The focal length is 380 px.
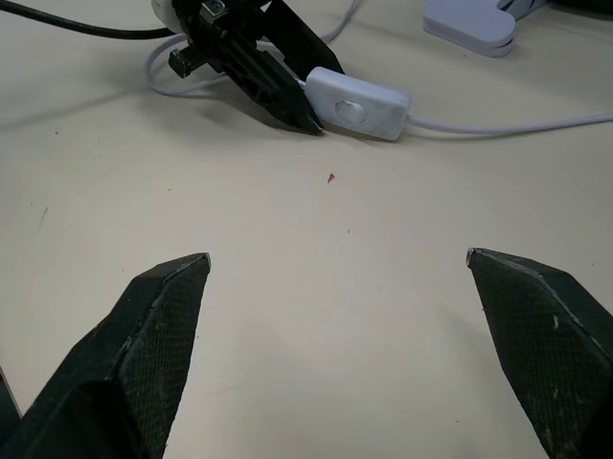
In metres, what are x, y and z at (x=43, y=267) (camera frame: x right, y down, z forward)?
(-0.128, 0.019, 0.185)

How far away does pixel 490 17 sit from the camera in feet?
0.896

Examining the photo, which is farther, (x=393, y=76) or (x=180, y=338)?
(x=393, y=76)

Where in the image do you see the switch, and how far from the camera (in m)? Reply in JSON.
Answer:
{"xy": [359, 112], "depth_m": 0.216}

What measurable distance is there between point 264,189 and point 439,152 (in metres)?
0.101

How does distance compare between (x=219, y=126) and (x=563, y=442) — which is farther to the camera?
(x=219, y=126)

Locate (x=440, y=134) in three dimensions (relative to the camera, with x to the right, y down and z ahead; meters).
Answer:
(0.082, -0.056, 0.224)

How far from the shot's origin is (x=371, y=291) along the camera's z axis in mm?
163

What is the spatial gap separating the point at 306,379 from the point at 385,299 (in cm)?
4.7

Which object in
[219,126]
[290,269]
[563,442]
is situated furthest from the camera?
[219,126]

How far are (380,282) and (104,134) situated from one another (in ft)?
0.647

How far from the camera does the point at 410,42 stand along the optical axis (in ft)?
0.944

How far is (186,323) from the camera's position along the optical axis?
85mm

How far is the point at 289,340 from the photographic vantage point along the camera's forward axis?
0.487 ft

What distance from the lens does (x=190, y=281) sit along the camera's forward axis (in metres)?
0.087

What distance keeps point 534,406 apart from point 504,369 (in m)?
0.012

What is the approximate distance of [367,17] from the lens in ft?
1.015

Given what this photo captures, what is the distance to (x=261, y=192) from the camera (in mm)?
206
